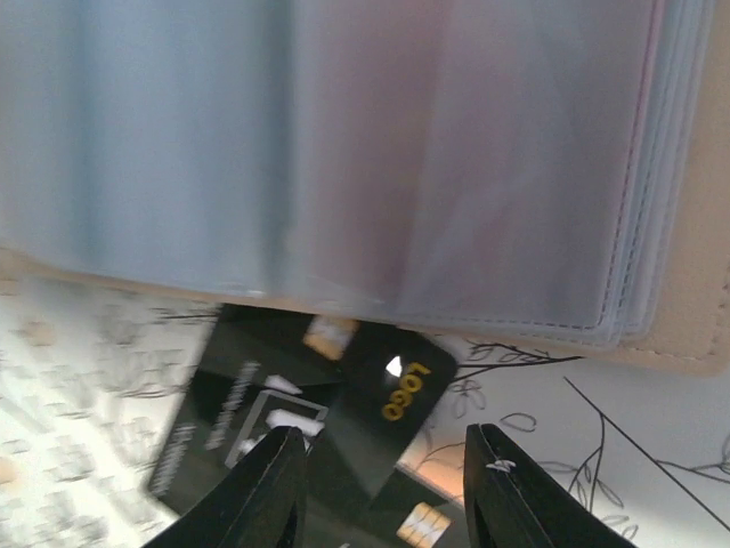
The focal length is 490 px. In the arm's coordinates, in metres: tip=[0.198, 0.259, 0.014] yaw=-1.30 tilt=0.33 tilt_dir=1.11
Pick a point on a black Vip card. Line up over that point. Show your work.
Black Vip card: at (345, 379)
Where the gripper would land: (407, 418)
Error right in the picture ~ -0.014 m
Error up in the picture ~ 0.008 m
Picture right, in the arm's axes = (cos(yaw), sin(yaw)) = (cos(-1.30), sin(-1.30)) = (0.267, -0.964)
Picture up, in the arm's axes = (-sin(yaw), cos(yaw)) = (0.964, 0.267)
Move = error right * picture right + error up * picture up = -0.014 * (0.267, -0.964) + 0.008 * (0.964, 0.267) = (0.004, 0.016) m
Goal = tip + move = (0.198, 0.259) + (0.004, 0.016) = (0.202, 0.275) m
Distance to move = sqrt(0.004**2 + 0.016**2) = 0.016 m
Already lined up (within 0.02 m)? 0.016 < 0.02, so yes
